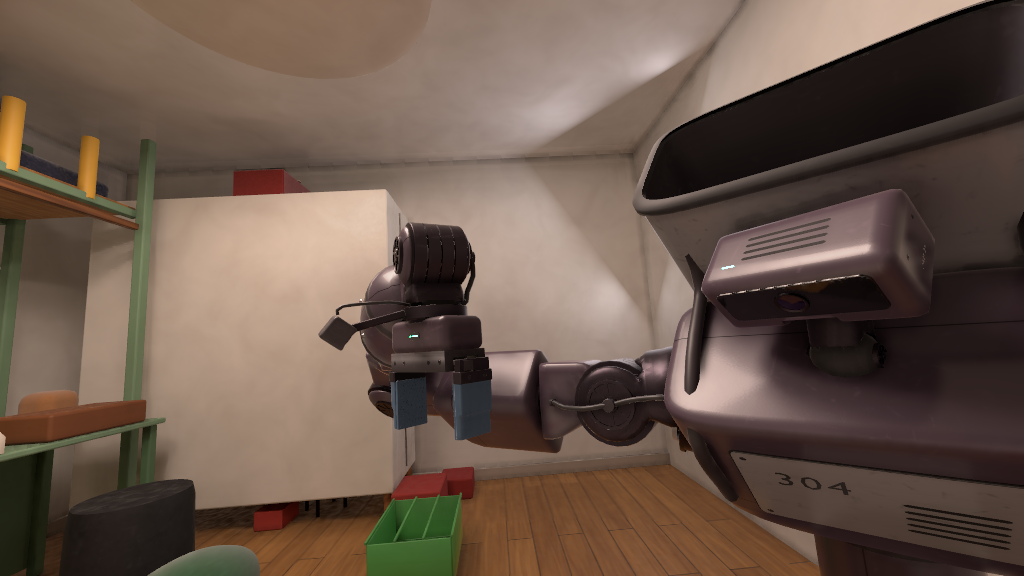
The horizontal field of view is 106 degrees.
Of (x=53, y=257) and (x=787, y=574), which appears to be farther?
(x=53, y=257)

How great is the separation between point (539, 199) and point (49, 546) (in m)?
4.071

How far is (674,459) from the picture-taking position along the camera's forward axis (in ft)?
10.111

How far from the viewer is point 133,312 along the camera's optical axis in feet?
7.603

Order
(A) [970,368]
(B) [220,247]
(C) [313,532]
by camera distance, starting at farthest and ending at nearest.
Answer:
(B) [220,247]
(C) [313,532]
(A) [970,368]

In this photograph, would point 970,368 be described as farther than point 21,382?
No

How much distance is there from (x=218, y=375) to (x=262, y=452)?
0.566 metres

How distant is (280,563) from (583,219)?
3.097 metres

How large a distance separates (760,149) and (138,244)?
320.2 cm

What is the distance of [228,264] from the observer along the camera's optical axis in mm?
2579

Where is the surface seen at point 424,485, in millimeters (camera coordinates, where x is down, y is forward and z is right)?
(1261, 2484, -559)

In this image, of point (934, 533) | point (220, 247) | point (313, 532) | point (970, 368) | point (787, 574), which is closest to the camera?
point (970, 368)

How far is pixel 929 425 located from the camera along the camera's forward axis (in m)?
0.276

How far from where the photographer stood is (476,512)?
250.2cm

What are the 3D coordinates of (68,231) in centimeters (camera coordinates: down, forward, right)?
(-41.0, 282.5, -321.9)

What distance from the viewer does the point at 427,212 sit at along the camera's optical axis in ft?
11.118

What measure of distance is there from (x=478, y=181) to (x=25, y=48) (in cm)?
263.5

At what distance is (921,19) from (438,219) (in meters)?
2.906

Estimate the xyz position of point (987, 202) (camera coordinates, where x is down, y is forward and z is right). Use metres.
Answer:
(-0.067, 0.307, 0.375)

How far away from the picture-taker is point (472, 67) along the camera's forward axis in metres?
2.317

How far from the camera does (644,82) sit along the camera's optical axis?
8.409ft

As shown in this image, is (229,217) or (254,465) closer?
(254,465)

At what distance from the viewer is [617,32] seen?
212.3 cm
